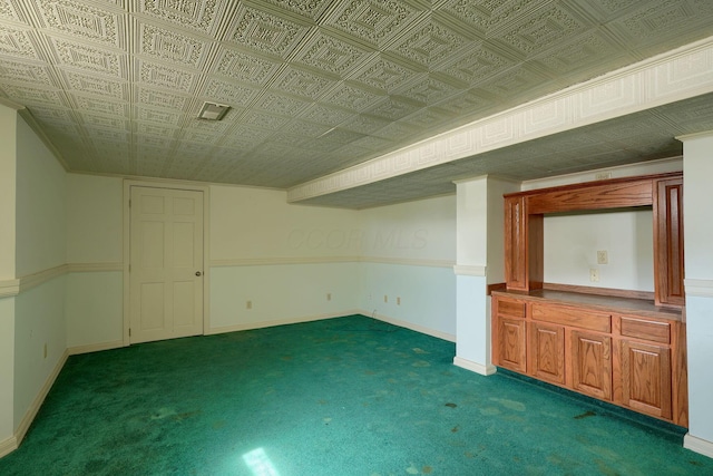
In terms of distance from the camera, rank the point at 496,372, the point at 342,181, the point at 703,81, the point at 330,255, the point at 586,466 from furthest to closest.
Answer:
the point at 330,255 → the point at 342,181 → the point at 496,372 → the point at 586,466 → the point at 703,81

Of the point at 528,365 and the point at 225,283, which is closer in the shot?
the point at 528,365

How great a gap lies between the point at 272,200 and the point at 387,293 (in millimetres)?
2565

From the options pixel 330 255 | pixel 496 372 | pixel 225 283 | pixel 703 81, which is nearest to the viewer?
pixel 703 81

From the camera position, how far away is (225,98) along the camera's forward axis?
223cm

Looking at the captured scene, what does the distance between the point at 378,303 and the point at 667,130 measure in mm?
4787

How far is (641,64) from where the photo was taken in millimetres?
1769

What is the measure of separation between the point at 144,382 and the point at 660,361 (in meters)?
4.48

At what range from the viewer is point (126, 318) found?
4621 millimetres

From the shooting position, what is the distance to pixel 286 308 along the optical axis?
5.88 metres

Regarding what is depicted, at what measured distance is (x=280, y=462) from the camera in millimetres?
2178

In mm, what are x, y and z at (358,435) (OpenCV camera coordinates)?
(12, 1421, 2475)

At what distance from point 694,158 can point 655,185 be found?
497 mm

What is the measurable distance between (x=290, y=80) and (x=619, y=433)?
332 cm

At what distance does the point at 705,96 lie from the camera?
5.47 ft

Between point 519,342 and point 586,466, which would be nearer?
point 586,466

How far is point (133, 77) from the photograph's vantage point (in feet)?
6.40

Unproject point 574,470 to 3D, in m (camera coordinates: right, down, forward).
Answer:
(1.32, 1.41, 2.08)

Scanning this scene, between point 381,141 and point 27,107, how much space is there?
258 centimetres

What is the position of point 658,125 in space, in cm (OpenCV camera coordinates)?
(184, -68, 208)

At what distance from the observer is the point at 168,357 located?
13.6 feet

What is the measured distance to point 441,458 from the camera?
2197 millimetres

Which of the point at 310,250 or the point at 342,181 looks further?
the point at 310,250
